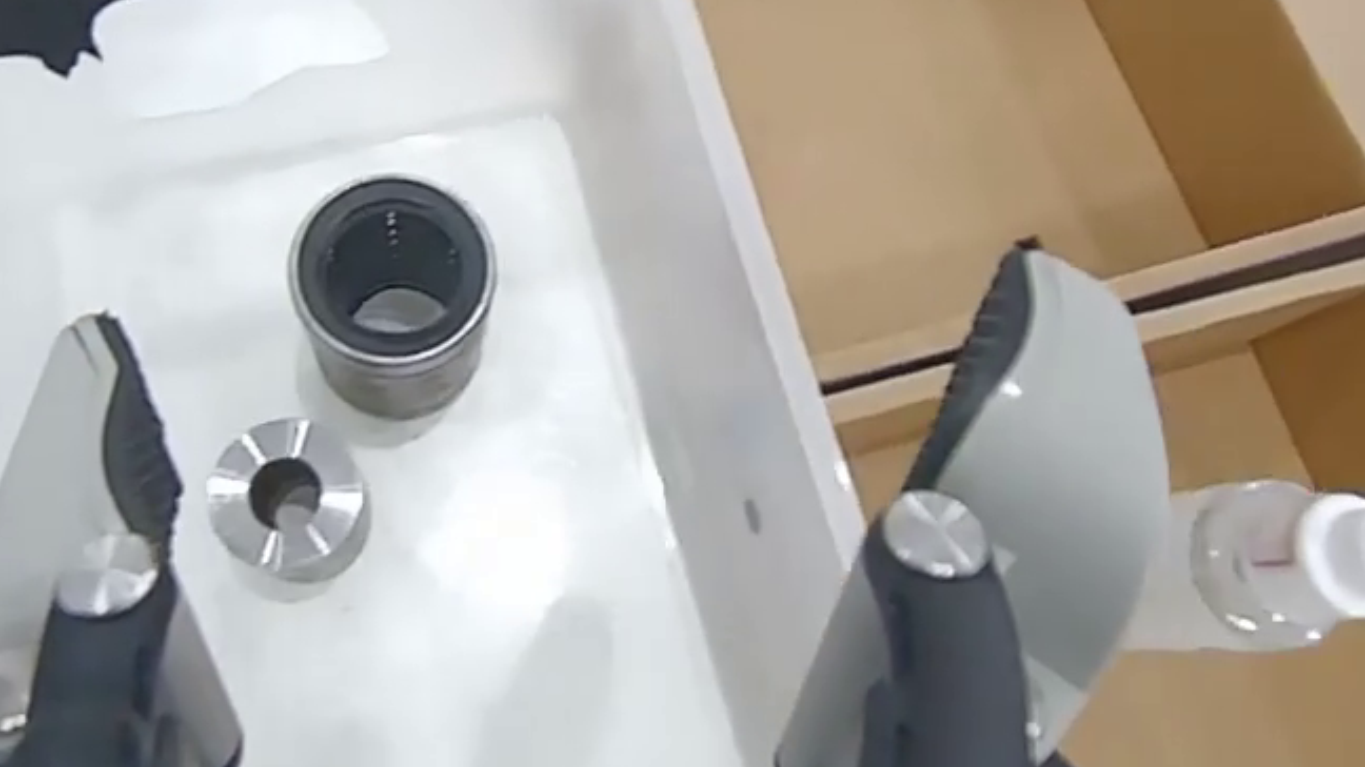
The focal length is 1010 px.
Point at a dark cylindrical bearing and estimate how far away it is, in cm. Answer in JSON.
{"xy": [388, 262], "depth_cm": 28.8}
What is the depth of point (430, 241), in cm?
26.9
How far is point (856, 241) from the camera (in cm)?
33.8
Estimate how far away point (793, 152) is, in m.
0.347
